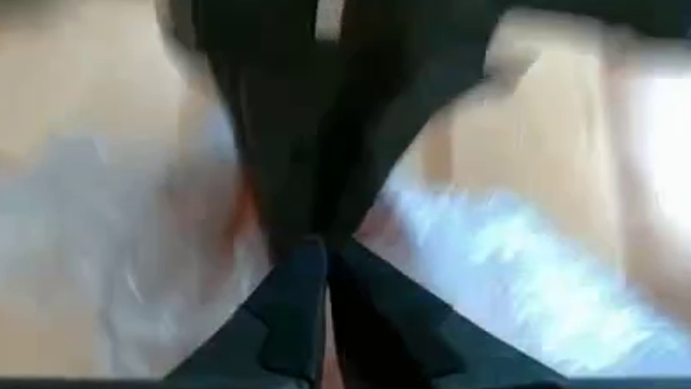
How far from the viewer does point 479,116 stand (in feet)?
1.029

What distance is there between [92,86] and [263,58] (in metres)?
0.182

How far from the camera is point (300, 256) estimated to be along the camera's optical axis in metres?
0.093

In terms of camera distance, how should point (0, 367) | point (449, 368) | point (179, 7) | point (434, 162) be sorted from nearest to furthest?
1. point (449, 368)
2. point (179, 7)
3. point (0, 367)
4. point (434, 162)

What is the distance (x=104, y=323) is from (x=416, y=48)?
0.579 ft

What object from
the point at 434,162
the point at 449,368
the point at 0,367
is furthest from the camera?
the point at 434,162

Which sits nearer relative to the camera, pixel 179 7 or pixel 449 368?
pixel 449 368

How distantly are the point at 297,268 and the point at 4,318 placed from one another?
189mm

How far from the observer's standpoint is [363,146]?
139 mm

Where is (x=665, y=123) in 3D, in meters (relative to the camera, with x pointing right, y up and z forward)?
(0.183, 0.041, 0.345)

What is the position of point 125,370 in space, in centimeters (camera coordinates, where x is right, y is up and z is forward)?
(-8.9, -7.1, 22.4)

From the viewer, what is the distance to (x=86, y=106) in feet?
0.850

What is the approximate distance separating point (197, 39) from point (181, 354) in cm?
16.1

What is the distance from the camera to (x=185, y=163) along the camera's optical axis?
262 mm

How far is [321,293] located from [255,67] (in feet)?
0.189

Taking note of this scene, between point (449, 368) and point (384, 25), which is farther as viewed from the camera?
point (384, 25)

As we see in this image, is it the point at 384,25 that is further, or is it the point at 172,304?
the point at 172,304

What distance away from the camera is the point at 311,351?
6.4 centimetres

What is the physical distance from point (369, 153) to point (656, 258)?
0.231m

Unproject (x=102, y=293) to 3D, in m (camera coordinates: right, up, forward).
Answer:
(-0.103, -0.042, 0.232)

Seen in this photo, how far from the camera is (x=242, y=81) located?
0.389 feet

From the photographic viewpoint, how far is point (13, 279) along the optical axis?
0.224 m

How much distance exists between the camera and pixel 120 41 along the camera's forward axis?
27.6 centimetres
